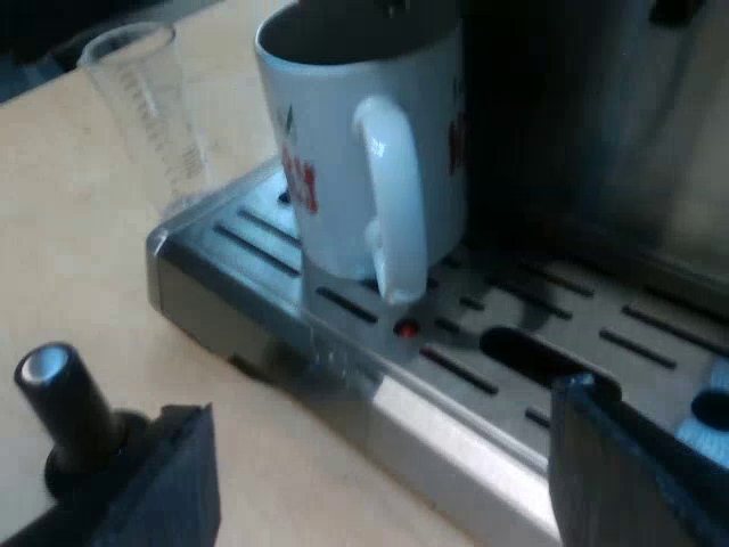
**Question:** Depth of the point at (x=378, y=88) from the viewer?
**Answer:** 24.4 cm

